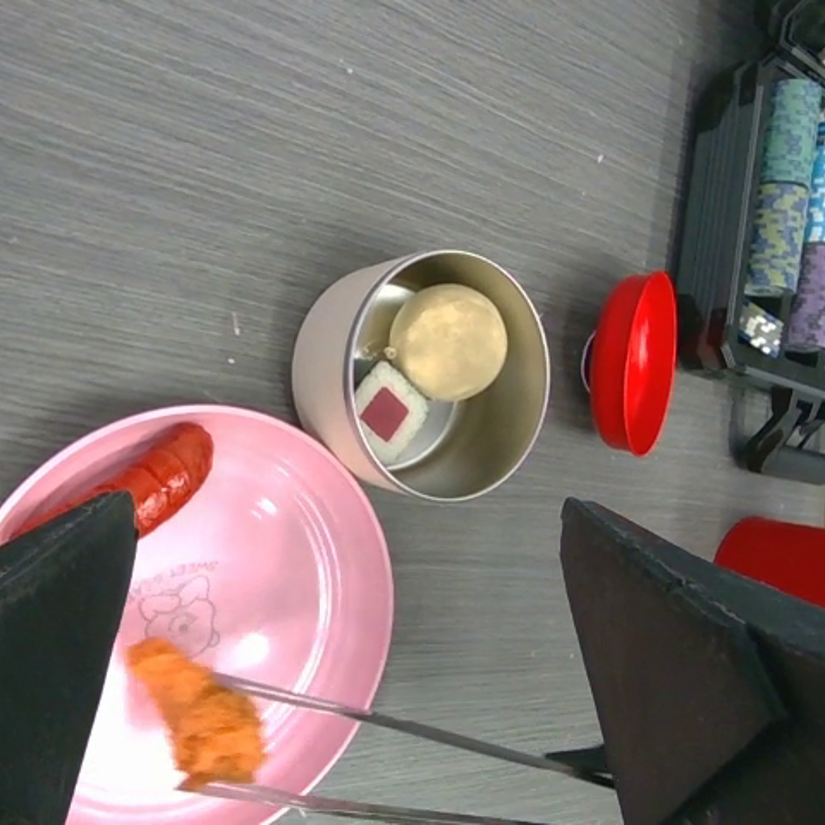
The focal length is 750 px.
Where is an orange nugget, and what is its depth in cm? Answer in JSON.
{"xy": [208, 714], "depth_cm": 29.0}
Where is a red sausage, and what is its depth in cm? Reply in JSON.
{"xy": [162, 480], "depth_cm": 30.8}
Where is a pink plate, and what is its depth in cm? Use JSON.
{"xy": [263, 574], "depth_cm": 35.9}
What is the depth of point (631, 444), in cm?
42.5
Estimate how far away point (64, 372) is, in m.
0.313
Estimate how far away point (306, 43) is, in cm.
36.3
